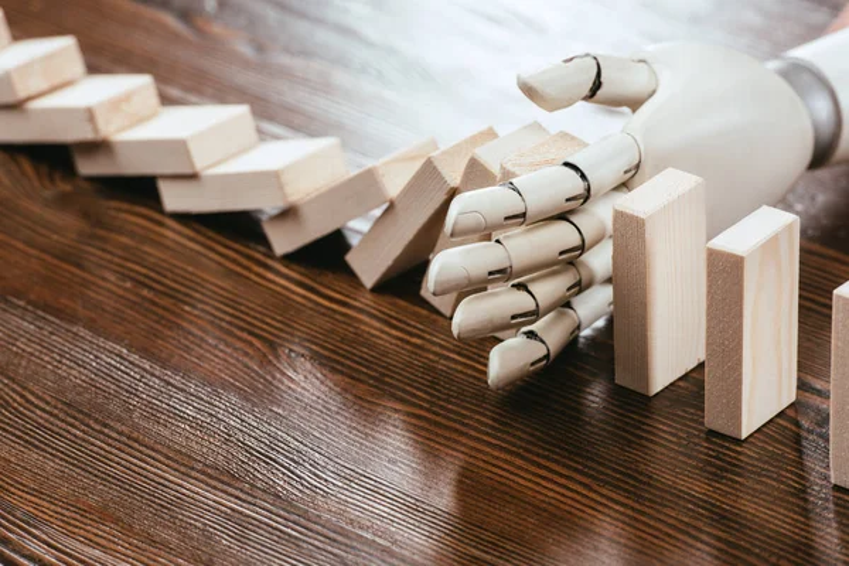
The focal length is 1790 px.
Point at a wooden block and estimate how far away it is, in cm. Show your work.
Location: (750, 323)
Endpoints: (739, 436), (764, 207)
Size in pixels = √((764 − 739)² + (436 − 207)²) = 230 px
Physical size ≈ 8.2 cm
Depth = focal length × physical size ÷ size in pixels = 1790 × 8.2 ÷ 230 = 63.8 cm
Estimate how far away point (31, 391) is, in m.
0.706
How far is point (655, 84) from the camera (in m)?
0.720
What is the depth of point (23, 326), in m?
0.745
